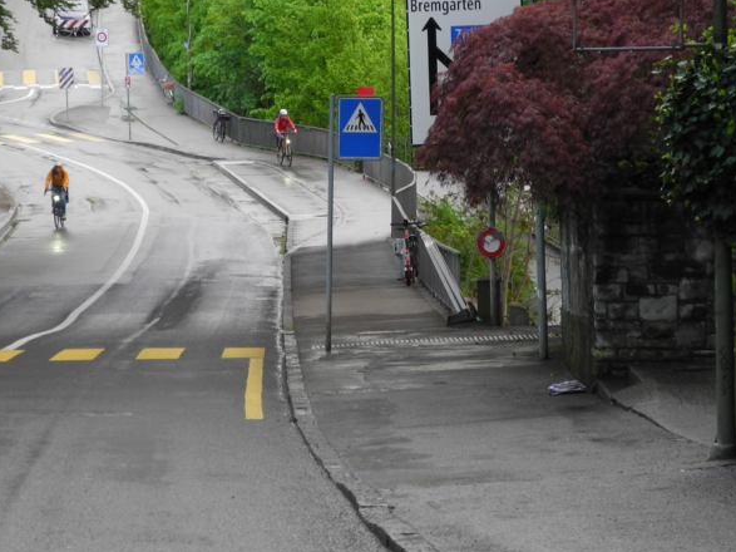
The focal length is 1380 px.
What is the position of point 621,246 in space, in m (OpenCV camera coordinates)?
(2.72, -0.32, 14.72)

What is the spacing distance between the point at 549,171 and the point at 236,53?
62.0m

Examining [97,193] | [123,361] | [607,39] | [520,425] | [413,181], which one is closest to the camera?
[520,425]

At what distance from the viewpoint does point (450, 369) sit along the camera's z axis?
55.0 feet

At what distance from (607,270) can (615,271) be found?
3.2 inches

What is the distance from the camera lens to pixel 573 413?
13258 millimetres

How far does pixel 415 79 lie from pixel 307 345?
448 cm

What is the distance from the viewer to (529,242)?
94.5ft

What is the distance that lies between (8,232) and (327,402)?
2752 centimetres

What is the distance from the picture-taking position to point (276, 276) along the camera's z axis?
105 ft

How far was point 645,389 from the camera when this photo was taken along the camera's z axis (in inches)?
536

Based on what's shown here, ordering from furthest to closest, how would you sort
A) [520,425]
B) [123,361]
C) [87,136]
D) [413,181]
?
1. [87,136]
2. [413,181]
3. [123,361]
4. [520,425]

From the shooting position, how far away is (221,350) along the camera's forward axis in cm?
2027

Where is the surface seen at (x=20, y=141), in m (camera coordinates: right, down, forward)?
(-16.04, -6.22, 63.86)

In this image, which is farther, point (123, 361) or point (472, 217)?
point (472, 217)

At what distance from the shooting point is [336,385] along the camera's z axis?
625 inches

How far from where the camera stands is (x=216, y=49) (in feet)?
256

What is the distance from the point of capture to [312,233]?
1539 inches

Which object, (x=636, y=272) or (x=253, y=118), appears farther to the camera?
(x=253, y=118)

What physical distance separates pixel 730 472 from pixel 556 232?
2994 centimetres

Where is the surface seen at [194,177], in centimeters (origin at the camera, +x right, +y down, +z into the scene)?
(-655, -373, 5224)

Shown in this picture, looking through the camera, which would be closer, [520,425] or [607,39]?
[520,425]

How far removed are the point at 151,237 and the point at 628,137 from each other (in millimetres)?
25936
